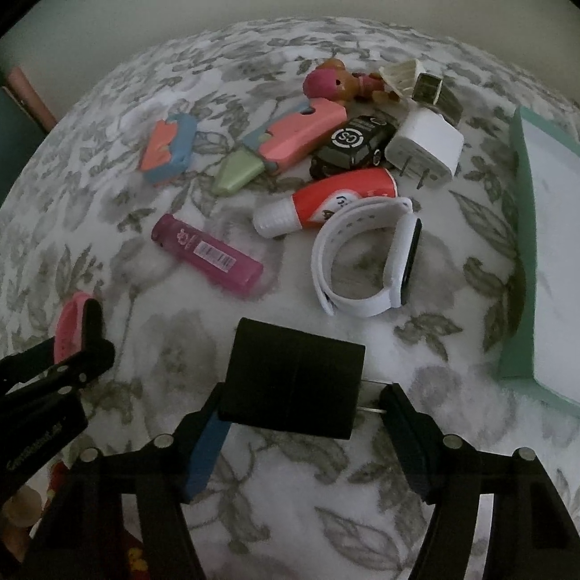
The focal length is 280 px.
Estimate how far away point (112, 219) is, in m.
0.172
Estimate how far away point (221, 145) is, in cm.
17.5
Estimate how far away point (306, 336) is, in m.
0.103
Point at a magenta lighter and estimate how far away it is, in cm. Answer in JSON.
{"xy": [221, 263], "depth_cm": 13.5}
